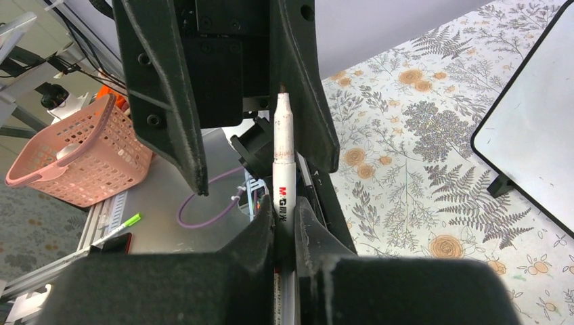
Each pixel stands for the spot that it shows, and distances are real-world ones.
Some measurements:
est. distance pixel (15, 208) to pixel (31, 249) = 26.8 centimeters
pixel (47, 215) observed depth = 186.0 centimeters
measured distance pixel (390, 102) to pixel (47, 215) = 222.3 centimeters
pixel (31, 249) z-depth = 167.8 centimeters
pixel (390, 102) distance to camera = 57.7 centimeters
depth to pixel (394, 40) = 71.8 centimeters
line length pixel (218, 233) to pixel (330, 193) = 22.4 centimeters
